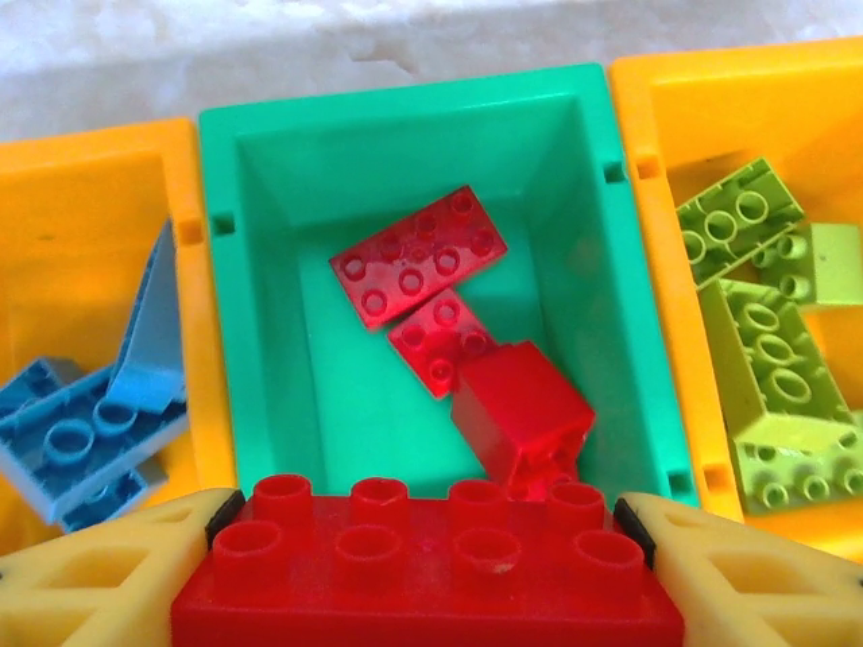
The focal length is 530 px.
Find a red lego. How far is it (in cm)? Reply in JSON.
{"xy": [519, 414], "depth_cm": 17.2}
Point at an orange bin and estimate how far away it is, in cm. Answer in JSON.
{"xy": [88, 198], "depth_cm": 16.5}
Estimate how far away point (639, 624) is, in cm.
5.5
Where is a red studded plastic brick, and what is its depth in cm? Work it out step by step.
Pixel: (448, 241)
Opposite edges: (347, 296), (489, 218)
Span in the image = √((489 - 347)² + (296 - 218)²) = 162 px
True span ≈ 6.1 cm
Distance = focal length · true span / span in the image = 530 · 6.1 / 162 = 20.0 cm
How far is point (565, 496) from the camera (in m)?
0.076
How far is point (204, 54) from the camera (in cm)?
23.0
